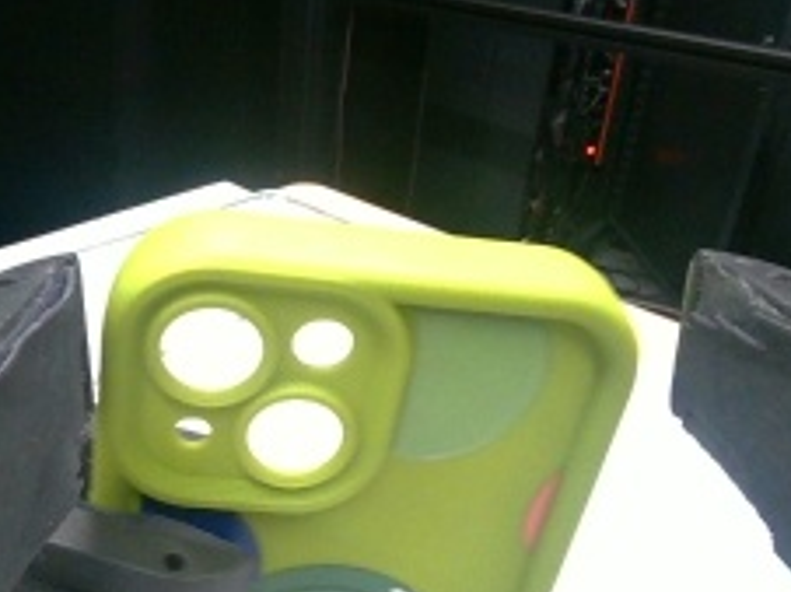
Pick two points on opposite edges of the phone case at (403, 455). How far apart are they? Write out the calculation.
Physical span: about 7.2 cm
Endpoints: (98, 422), (592, 476)
Span in the image = sqrt((592 - 98)^2 + (476 - 422)^2) = 497 px
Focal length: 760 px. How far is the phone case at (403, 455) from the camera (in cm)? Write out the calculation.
Distance from the camera = focal length * physical span / span in the image = 760 * 7.2 / 497 = 11.0 cm
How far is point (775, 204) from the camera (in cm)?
157.7
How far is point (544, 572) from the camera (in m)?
0.118
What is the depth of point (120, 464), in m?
0.106
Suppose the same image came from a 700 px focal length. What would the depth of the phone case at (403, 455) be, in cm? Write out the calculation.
Distance from the camera = focal length * physical span / span in the image = 700 * 7.2 / 497 = 10.1 cm
